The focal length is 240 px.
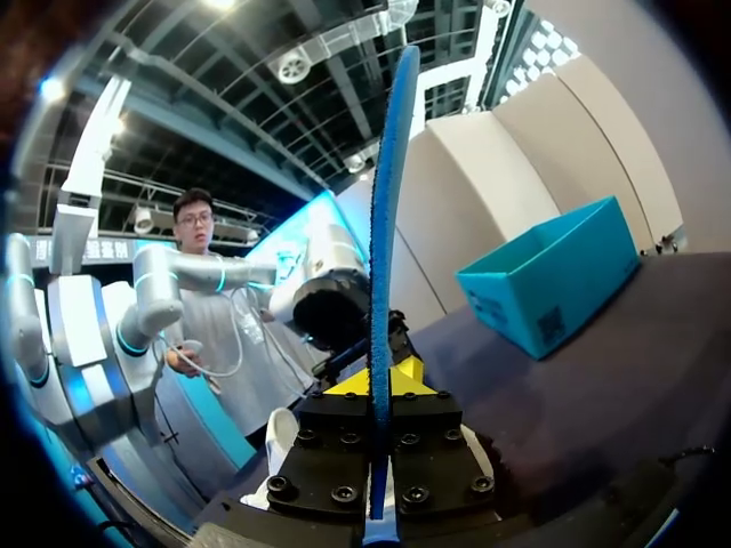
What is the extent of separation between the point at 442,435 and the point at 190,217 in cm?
105.5

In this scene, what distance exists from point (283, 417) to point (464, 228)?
167.9 cm

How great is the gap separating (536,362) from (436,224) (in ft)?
5.113

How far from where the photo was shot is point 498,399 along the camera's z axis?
266 mm

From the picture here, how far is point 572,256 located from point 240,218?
6834mm

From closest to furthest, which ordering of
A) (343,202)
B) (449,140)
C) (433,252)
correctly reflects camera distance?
1. (449,140)
2. (433,252)
3. (343,202)

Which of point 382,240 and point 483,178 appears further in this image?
point 483,178

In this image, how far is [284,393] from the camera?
0.751m

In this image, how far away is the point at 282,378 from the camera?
30.21 inches

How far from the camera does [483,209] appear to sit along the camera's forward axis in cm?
149.2

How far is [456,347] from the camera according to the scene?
20.72 inches

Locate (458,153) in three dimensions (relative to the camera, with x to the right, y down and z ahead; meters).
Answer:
(0.548, -0.907, 1.480)

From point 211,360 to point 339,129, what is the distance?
5856mm

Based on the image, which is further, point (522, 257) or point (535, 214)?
point (535, 214)

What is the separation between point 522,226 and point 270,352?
1.718m

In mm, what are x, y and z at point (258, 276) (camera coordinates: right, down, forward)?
(-389, -13, 694)

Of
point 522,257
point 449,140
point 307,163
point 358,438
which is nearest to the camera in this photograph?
point 358,438

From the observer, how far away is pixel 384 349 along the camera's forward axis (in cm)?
8.2

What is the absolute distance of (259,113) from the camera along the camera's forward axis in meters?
3.333

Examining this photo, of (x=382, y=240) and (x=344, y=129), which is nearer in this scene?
(x=382, y=240)

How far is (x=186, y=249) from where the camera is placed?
724mm

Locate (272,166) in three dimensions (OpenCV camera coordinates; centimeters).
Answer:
(-258.6, -272.5, 482.5)

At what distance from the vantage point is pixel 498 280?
31.6cm
